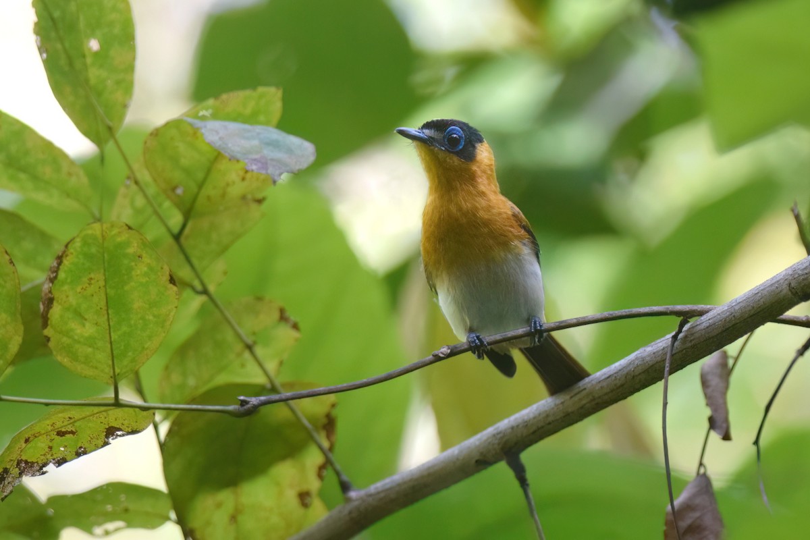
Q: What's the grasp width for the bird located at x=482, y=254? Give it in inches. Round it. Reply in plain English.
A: About 2 inches, judging by the image.
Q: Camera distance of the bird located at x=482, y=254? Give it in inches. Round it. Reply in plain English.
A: I'd estimate 18 inches.
